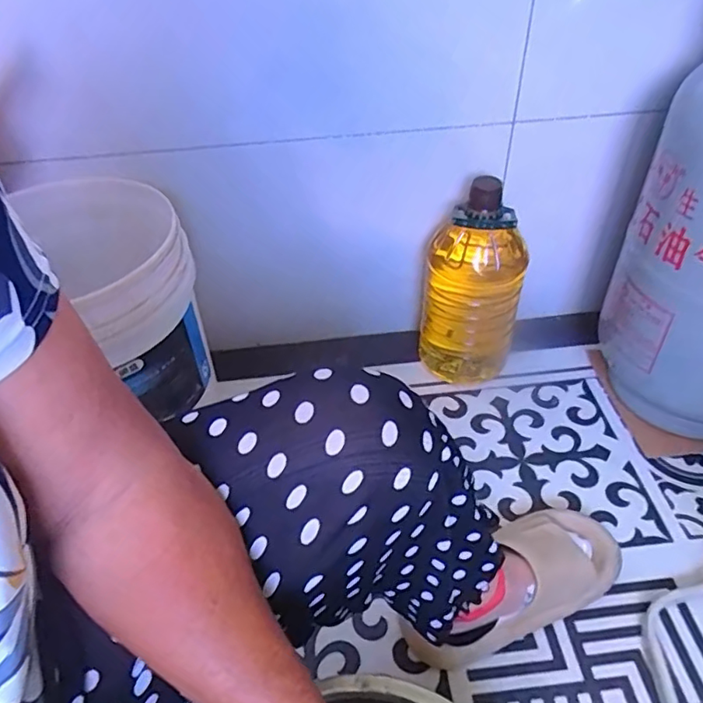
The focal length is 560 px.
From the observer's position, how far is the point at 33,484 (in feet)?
0.902

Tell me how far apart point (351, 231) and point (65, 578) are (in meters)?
0.800

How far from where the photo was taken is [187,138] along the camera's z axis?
3.095 feet

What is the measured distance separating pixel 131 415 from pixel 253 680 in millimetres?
161

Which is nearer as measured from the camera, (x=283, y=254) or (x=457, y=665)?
(x=457, y=665)

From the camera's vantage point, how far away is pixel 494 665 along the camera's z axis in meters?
0.669

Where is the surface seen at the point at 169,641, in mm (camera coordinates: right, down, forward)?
(-99, 158, 304)

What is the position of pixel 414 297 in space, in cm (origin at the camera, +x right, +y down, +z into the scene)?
(11.6, -9.9, 102.3)

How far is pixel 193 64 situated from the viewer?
92.3 centimetres

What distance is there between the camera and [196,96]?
0.938 metres

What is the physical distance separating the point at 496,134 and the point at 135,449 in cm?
70.8

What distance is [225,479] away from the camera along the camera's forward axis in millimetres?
359

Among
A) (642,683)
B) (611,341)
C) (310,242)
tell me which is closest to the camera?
(642,683)

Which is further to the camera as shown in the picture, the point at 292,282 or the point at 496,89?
the point at 292,282

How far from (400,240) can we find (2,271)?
2.636 ft

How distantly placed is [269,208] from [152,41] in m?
0.324

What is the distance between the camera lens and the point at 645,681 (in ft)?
2.123

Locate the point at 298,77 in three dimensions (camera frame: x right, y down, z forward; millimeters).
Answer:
(-84, -431, 878)

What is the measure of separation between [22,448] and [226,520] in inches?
5.04

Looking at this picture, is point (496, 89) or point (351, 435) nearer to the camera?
point (351, 435)

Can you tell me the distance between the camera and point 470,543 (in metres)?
0.497

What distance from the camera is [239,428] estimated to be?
0.373 meters

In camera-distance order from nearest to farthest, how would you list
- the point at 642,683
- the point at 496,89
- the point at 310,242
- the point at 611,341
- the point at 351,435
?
the point at 351,435, the point at 642,683, the point at 496,89, the point at 611,341, the point at 310,242
